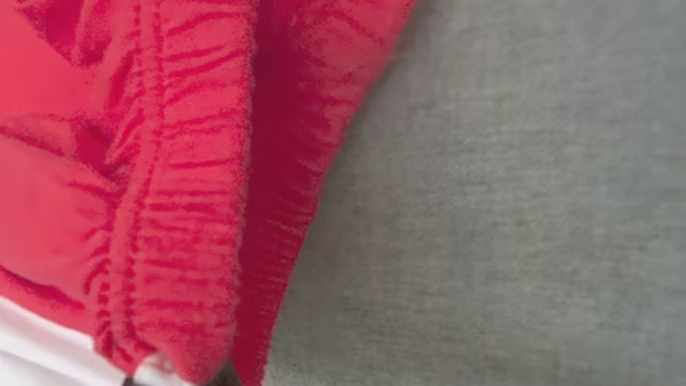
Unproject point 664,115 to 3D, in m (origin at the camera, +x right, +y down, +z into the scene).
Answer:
(0.046, -0.011, 0.114)

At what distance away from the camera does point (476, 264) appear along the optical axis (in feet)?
0.431

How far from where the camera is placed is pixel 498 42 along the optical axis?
13.2cm

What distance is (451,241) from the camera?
0.135 meters

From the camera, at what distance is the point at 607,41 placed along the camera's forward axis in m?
0.120

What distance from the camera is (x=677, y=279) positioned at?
4.37 inches

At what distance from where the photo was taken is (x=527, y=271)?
125mm

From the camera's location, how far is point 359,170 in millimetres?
150

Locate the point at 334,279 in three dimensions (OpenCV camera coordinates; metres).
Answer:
(-0.002, 0.020, 0.153)

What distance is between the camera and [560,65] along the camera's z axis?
12.4cm

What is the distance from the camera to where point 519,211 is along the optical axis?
0.127m

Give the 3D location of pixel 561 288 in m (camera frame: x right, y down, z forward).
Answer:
(0.036, 0.017, 0.121)
